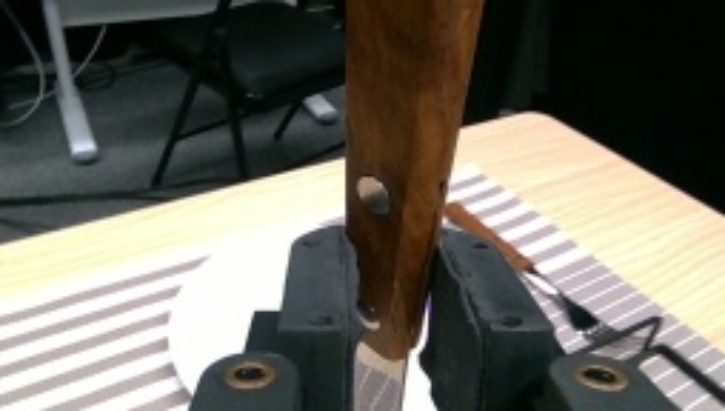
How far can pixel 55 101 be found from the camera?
2.006m

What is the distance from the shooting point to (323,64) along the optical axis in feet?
4.434

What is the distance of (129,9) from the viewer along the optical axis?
197.5 cm

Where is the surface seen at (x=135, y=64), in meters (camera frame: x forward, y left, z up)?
(2.293, 0.837, 0.518)

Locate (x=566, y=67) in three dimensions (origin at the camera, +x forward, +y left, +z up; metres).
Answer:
(1.188, -0.379, 0.256)

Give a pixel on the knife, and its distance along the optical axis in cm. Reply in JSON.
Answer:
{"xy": [418, 81], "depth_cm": 7.8}

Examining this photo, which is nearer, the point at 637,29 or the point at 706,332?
the point at 706,332

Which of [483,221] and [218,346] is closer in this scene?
[218,346]

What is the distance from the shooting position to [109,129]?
1882 millimetres

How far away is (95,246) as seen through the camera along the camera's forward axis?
1.533 feet

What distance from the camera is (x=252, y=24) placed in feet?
4.864

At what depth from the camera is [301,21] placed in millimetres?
1535

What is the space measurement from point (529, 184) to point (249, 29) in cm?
103.1

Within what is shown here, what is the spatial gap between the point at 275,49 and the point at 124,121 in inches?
31.52

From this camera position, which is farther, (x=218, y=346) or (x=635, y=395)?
(x=218, y=346)

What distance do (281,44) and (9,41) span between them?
47.32 inches

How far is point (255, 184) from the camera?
0.558m

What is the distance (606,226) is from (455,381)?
50.5 centimetres
